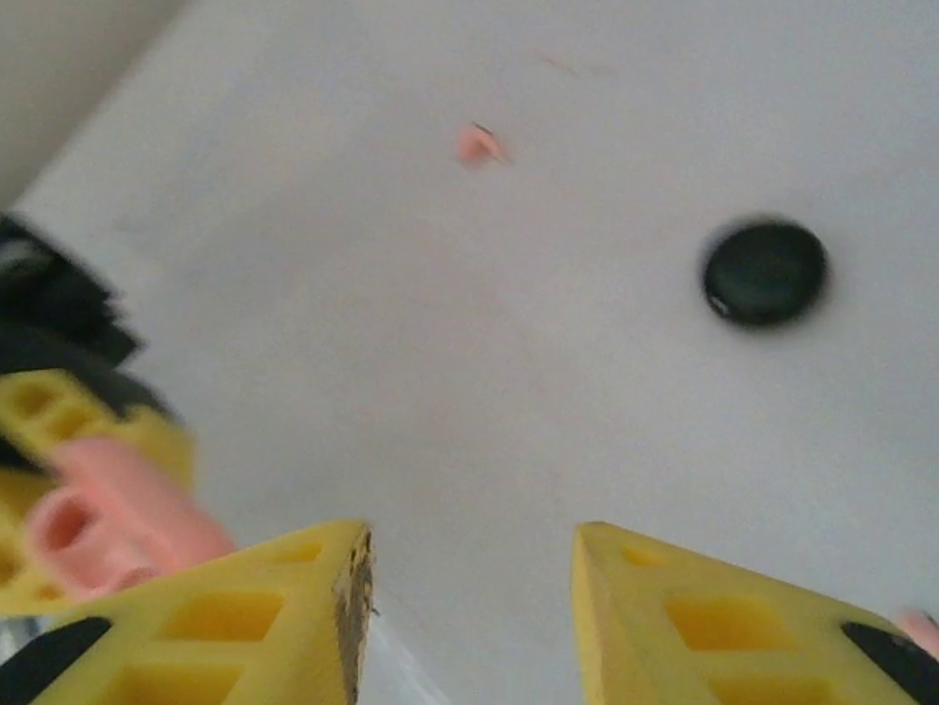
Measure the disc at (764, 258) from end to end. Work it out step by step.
Real size ≈ 4.7 cm
Opposite edges: (764, 218), (764, 327)
Size in pixels = 327 − 218 = 109 px
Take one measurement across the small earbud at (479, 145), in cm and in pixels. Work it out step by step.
Real size ≈ 2.5 cm
Opposite edges: (457, 145), (502, 145)
Size in pixels = 502 − 457 = 45 px
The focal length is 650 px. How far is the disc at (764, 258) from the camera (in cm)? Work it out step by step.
Distance = focal length × real size / size in pixels = 650 × 4.7 / 109 = 28.0 cm
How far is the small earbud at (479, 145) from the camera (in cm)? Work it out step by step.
Distance = focal length × real size / size in pixels = 650 × 2.5 / 45 = 36.1 cm
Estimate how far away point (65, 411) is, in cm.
17.7
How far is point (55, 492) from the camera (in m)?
0.17
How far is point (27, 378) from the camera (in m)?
0.18
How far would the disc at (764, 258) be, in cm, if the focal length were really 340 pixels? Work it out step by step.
Distance = focal length × real size / size in pixels = 340 × 4.7 / 109 = 14.7 cm
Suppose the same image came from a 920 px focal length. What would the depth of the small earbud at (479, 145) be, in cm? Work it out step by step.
Distance = focal length × real size / size in pixels = 920 × 2.5 / 45 = 51.1 cm
